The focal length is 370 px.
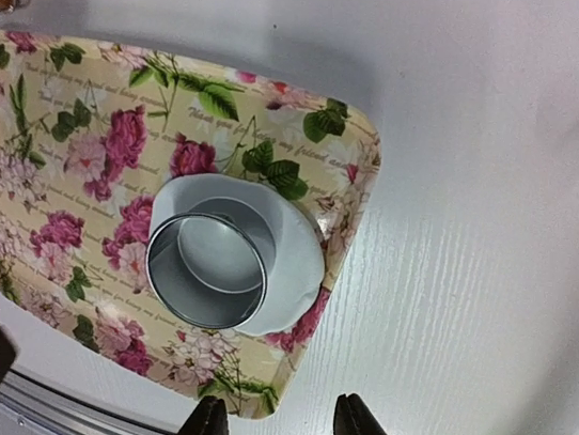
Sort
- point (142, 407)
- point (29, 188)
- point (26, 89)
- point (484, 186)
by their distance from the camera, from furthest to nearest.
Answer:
point (142, 407), point (29, 188), point (26, 89), point (484, 186)

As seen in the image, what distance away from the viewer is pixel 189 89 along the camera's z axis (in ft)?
0.613

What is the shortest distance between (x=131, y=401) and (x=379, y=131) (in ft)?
0.967

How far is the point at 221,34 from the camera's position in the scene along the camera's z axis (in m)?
0.176

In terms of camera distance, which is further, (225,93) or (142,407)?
(142,407)

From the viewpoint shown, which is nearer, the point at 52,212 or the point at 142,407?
the point at 52,212

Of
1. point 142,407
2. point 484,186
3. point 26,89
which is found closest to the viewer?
point 484,186

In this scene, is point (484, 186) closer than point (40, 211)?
Yes

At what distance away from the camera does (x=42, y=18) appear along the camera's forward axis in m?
0.186

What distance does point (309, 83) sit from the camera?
0.178 m

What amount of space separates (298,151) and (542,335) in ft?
0.645

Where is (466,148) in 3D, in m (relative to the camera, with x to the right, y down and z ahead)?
(0.091, -0.036, 0.173)

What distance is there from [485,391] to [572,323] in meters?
0.077

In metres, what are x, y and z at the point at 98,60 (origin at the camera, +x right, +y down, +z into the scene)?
(-0.115, -0.096, 0.189)

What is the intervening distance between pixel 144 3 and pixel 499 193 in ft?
0.735

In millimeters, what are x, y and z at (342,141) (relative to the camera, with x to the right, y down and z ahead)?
(27, -38, 182)

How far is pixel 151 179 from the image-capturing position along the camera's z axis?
20.5 centimetres

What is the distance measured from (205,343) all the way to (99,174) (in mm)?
132

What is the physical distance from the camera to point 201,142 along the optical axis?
0.194 metres

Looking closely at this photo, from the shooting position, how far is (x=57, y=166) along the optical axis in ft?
0.702

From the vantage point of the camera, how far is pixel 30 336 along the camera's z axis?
0.283 metres

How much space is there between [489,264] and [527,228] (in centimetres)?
3.0

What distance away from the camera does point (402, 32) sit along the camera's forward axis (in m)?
0.161
